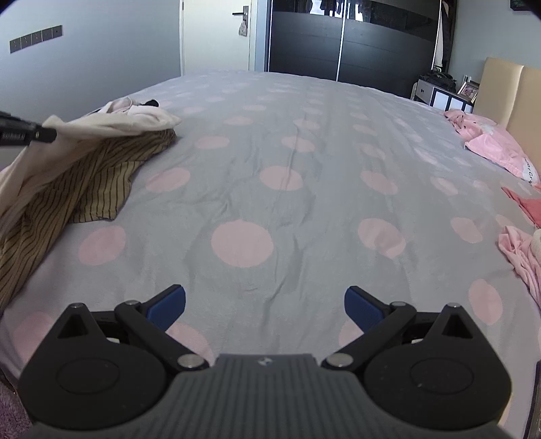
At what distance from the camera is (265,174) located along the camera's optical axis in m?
0.393

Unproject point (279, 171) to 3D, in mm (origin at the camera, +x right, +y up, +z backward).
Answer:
(19, 92, -404)

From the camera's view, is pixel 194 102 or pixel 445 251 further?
pixel 194 102

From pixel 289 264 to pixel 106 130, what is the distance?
32.6cm

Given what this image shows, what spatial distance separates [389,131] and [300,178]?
438 millimetres

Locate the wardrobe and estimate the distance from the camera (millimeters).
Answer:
(351, 44), 1770 millimeters

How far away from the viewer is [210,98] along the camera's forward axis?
2.540 ft

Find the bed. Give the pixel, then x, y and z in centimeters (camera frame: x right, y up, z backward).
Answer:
(287,202), at (2.7, 3.5, -34.2)

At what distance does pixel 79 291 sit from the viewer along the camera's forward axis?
0.213m

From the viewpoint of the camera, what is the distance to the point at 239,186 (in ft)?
1.188

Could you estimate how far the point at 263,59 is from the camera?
205.4 cm

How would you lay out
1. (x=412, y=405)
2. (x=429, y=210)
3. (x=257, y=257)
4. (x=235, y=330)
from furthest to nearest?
(x=429, y=210)
(x=257, y=257)
(x=235, y=330)
(x=412, y=405)

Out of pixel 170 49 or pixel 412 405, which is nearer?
pixel 412 405

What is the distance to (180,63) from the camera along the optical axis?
2.214 meters

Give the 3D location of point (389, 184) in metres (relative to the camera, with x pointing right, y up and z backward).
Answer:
(0.215, 0.076, -0.407)

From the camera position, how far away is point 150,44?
5.563 ft

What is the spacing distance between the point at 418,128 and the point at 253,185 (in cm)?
73.0

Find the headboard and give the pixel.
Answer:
(507, 91)

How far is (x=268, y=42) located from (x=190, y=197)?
7.809 feet

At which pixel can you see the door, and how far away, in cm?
(216, 34), 195.9 cm

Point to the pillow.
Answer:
(497, 148)

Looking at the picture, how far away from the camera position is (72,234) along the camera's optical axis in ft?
0.893
